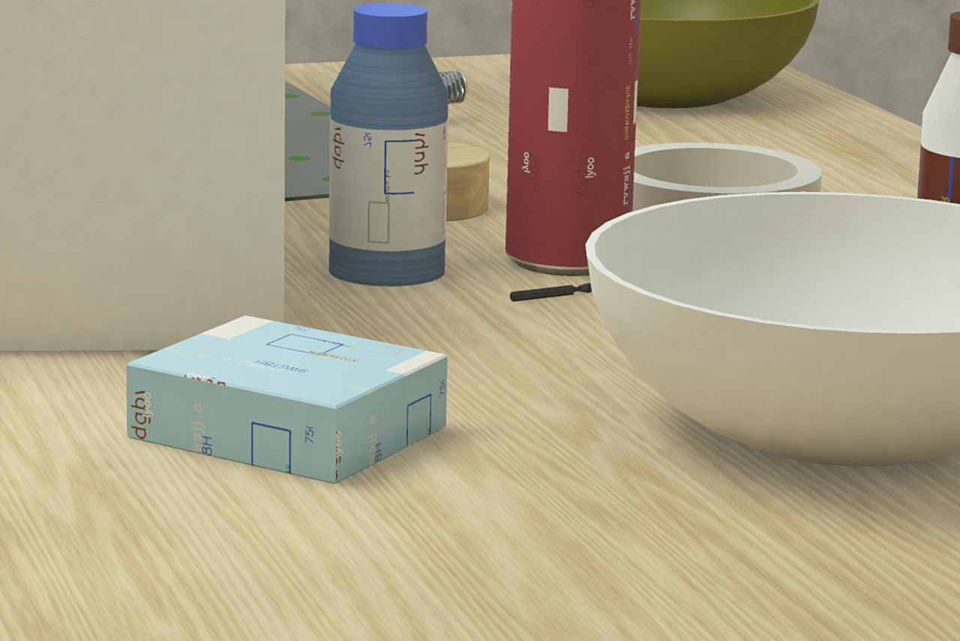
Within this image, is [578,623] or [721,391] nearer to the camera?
[578,623]

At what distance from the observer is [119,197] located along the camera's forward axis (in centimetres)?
107.1

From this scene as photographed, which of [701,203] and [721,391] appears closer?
[721,391]

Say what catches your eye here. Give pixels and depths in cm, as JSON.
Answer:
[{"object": "box", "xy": [287, 398], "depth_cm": 95.7}]

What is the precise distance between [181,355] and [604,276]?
0.148m

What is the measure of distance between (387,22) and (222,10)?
124mm

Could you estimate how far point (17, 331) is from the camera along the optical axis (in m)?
1.082

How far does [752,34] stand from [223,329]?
532 millimetres

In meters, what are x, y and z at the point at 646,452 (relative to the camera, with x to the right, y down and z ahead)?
(0.057, 0.045, 0.994)

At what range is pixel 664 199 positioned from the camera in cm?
126.0

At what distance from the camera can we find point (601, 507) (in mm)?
941

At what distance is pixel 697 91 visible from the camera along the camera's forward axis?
1504 millimetres

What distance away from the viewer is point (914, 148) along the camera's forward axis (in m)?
1.452

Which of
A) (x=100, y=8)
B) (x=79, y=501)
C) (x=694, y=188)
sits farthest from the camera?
(x=694, y=188)

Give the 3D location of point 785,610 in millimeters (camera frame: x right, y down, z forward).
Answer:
(90, 86, 859)

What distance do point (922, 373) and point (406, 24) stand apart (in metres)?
0.326

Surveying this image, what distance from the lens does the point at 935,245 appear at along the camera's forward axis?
1083mm

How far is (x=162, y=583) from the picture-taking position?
2.849 ft
